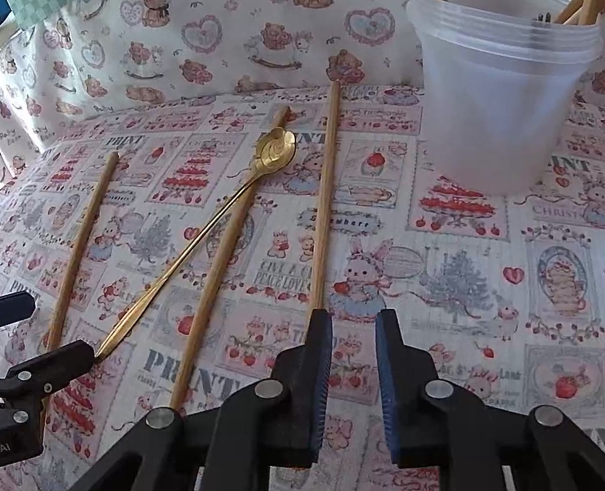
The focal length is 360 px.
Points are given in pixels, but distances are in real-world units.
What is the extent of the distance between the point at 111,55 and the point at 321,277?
0.961 ft

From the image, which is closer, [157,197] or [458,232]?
[458,232]

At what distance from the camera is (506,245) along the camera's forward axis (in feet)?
0.508

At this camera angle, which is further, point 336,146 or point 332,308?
point 336,146

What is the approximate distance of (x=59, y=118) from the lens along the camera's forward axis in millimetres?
362

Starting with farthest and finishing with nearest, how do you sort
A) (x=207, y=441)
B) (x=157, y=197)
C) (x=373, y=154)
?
(x=157, y=197), (x=373, y=154), (x=207, y=441)

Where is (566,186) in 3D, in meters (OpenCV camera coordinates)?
(0.153, -0.034, 0.165)

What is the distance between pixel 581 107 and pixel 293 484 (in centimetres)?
31.1

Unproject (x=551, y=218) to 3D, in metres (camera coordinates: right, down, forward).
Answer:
(0.131, -0.013, 0.157)

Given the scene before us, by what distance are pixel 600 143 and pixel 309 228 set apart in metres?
0.210

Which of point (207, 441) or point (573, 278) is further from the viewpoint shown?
point (573, 278)

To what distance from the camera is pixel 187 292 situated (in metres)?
0.181

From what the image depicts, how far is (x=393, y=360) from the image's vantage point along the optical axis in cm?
8.9

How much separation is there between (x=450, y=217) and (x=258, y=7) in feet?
0.662

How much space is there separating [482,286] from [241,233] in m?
0.128

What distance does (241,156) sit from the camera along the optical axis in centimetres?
23.8

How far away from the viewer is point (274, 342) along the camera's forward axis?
0.155m

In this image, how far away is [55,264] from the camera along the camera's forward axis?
0.728ft

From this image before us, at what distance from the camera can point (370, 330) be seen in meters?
0.148

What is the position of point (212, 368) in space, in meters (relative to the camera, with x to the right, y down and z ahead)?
(-0.042, 0.056, 0.154)

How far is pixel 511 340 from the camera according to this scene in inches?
5.06

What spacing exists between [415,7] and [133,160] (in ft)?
0.796

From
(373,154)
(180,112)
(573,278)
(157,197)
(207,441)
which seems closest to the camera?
(207,441)
